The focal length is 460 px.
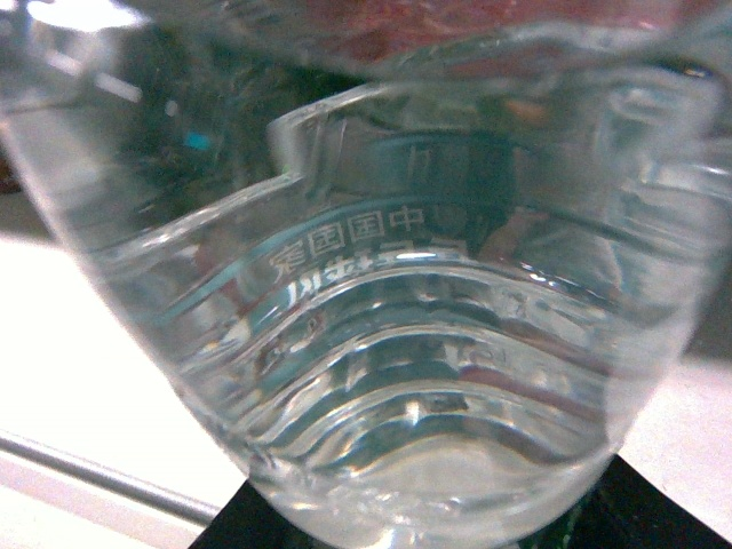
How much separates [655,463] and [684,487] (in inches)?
0.41

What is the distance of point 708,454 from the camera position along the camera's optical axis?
16.4 cm

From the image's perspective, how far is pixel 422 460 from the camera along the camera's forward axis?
0.10 metres

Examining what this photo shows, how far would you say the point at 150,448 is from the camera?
0.642 feet

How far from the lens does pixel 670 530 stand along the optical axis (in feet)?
0.20

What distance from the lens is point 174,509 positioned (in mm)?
180

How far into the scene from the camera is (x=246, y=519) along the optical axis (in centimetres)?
6.3

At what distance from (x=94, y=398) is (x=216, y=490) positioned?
85 mm

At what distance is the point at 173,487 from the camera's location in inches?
7.20

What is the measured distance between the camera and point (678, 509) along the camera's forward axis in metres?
0.06

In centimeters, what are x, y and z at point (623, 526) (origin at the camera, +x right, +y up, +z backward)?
(3.3, -3.3, -6.1)

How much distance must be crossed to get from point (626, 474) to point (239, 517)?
57 mm

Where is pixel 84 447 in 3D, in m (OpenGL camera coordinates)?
(-0.127, -0.072, -0.199)

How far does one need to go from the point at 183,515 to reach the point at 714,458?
200 mm

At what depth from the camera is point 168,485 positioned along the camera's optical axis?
0.18 m

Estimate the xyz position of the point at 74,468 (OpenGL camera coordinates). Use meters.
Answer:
(-0.129, -0.079, -0.195)
